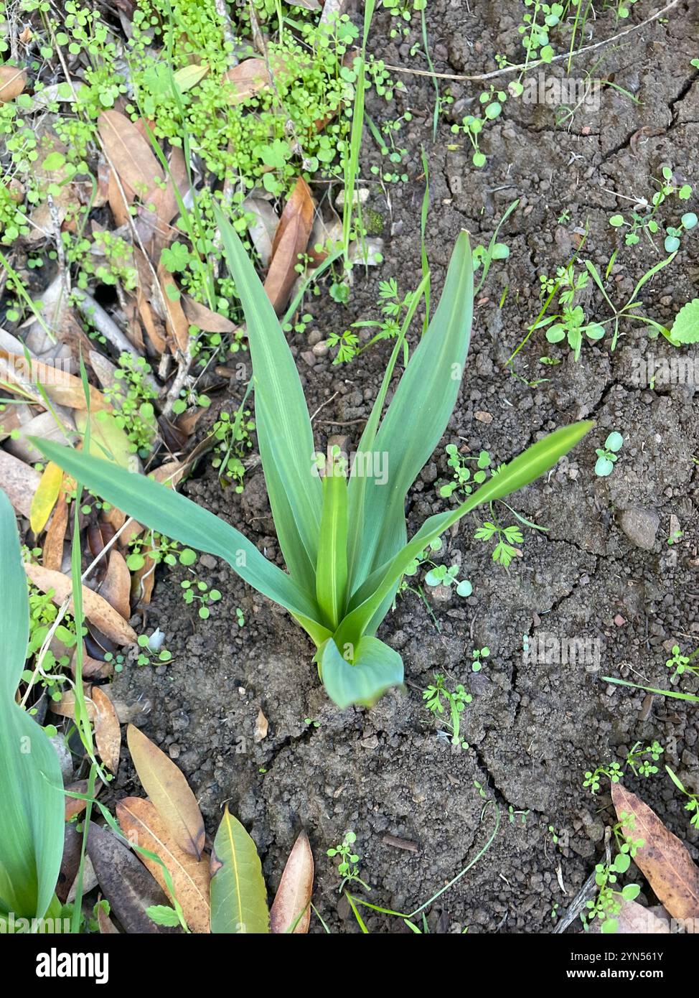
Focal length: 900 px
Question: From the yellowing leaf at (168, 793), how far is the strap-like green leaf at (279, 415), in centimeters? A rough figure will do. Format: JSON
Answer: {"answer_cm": 22}

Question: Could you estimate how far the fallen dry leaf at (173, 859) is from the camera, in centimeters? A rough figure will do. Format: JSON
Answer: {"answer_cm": 48}

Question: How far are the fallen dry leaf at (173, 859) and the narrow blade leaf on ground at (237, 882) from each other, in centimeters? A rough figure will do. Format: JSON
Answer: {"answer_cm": 4}

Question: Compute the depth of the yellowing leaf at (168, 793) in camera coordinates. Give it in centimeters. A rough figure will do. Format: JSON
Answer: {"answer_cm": 49}

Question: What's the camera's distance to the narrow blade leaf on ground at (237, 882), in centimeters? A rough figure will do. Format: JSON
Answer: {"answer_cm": 47}

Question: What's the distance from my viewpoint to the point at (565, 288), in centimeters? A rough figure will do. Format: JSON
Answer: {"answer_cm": 54}

